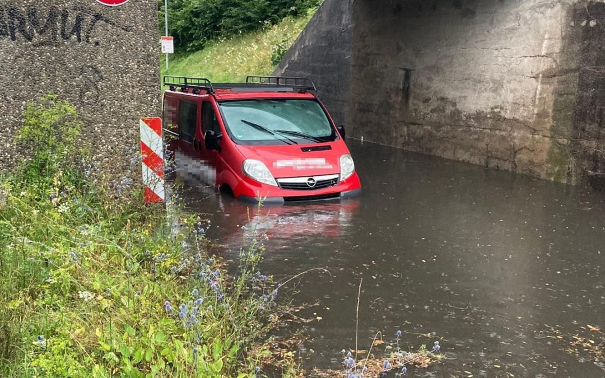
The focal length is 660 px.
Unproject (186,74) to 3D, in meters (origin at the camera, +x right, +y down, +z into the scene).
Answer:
(-6.95, -6.90, 39.78)

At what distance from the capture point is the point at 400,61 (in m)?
16.0

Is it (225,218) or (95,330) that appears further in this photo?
(225,218)

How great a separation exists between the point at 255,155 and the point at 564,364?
5859mm

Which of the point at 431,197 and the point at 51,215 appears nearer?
the point at 51,215

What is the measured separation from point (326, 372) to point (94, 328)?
4.90 feet

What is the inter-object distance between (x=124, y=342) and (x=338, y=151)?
676cm

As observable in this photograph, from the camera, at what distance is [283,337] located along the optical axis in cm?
489

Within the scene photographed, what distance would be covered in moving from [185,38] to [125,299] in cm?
4463

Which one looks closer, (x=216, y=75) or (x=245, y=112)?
(x=245, y=112)

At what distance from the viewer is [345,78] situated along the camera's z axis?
1839 cm

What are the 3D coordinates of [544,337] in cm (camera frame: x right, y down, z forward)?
(185, 113, 505)

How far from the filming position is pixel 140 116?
7.36m

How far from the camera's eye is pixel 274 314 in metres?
5.31

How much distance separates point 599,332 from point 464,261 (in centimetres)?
199

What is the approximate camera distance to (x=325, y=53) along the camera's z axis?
19.3 meters

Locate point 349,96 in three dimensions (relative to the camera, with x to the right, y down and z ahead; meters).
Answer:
(1.31, -2.56, 18.25)

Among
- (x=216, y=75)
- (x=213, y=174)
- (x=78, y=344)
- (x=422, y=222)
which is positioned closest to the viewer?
(x=78, y=344)

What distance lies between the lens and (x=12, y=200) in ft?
19.5

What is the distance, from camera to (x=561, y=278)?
650 centimetres

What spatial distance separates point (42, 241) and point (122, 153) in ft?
7.57

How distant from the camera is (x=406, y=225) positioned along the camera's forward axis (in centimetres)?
862

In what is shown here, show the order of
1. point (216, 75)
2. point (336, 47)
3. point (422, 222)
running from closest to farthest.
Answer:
point (422, 222), point (336, 47), point (216, 75)
